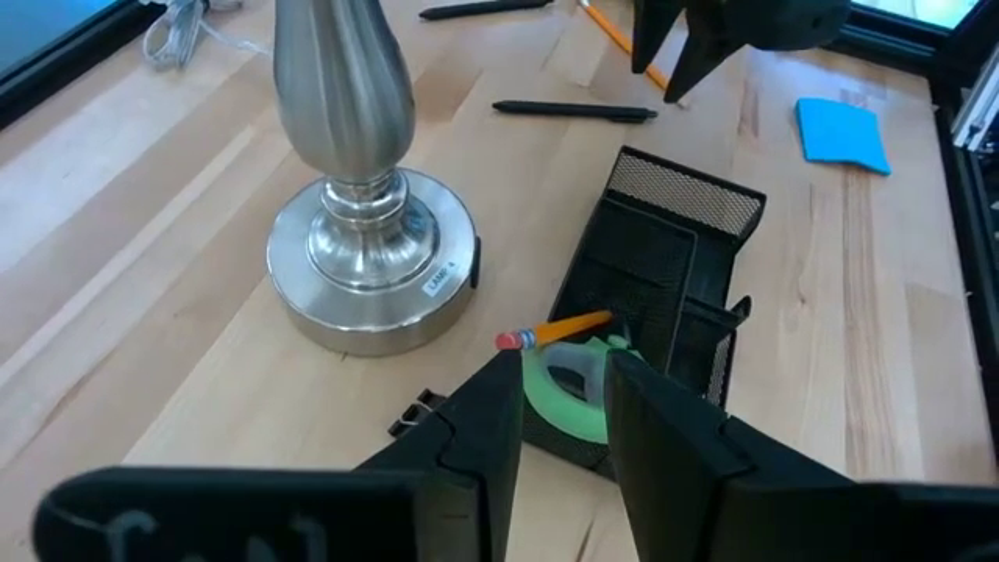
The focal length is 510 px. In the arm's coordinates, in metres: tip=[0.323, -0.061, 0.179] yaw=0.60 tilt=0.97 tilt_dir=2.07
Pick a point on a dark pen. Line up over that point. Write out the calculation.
Dark pen: at (615, 114)
Going straight down, the gripper lands at: (472, 528)
Gap right in the image ≈ 0.108 m
Gap up in the image ≈ 0.327 m
Image right, in the arm's axes = (cos(yaw), sin(yaw)) = (cos(0.60), sin(0.60)) = (0.825, 0.565)
Image up, in the arm's axes = (-sin(yaw), cos(yaw)) = (-0.565, 0.825)
Move = gap right × image right + gap up × image up = 0.108 × (0.825, 0.565) + 0.327 × (-0.565, 0.825) = (-0.096, 0.331) m
Target = tip + move = (0.323, -0.061) + (-0.096, 0.331) = (0.227, 0.270) m
Length of the move = √((-0.096)² + 0.331²) = 0.345 m
Already lined up (within 0.02 m)? 0.345 ≥ 0.02, so no
